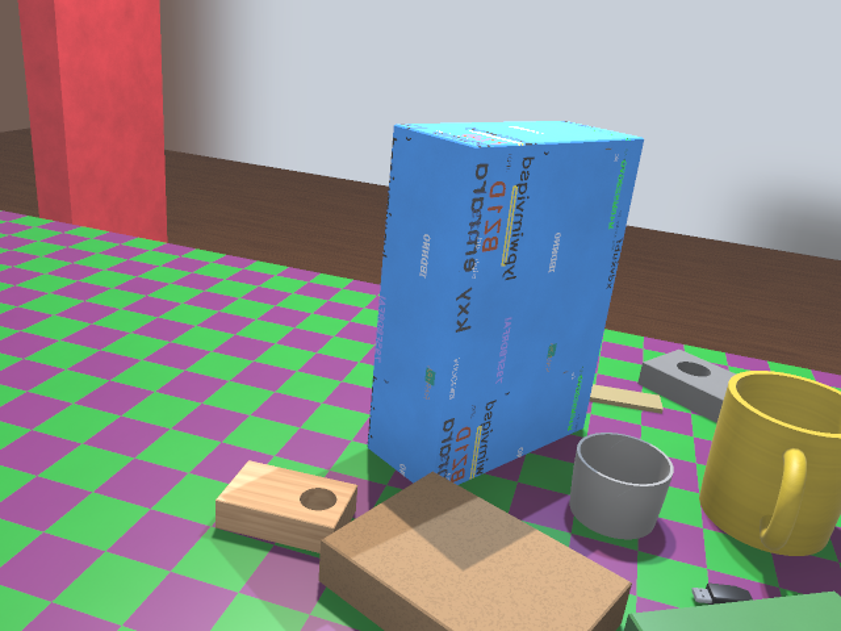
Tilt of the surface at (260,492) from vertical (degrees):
90°
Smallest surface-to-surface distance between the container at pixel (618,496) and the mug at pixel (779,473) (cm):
2.8 cm
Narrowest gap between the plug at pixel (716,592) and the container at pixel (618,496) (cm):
4.1 cm
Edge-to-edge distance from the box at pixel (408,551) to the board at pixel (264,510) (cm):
0.8 cm
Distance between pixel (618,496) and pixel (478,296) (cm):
12.3 cm
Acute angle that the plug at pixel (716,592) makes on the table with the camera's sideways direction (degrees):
2°
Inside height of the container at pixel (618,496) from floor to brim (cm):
3.2 cm
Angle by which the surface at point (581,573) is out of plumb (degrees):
90°
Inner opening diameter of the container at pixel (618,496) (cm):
4.7 cm
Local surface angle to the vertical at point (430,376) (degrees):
0°
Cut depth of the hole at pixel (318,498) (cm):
1.0 cm
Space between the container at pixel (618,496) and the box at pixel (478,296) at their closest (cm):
3.9 cm
